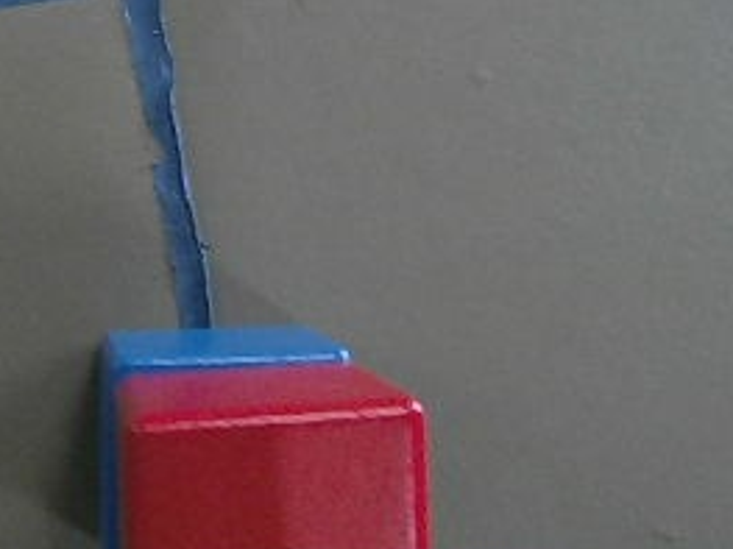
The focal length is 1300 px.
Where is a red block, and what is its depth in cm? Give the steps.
Pixel: (282, 469)
Edge pixels: (126, 544), (427, 529)
Span in the image = √((427 − 126)² + (544 − 529)²) = 301 px
True span ≈ 4.9 cm
Distance from the camera = focal length × true span ÷ span in the image = 1300 × 4.9 ÷ 301 = 21.2 cm
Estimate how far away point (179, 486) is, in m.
0.21
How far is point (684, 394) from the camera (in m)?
0.30
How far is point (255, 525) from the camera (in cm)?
20.9
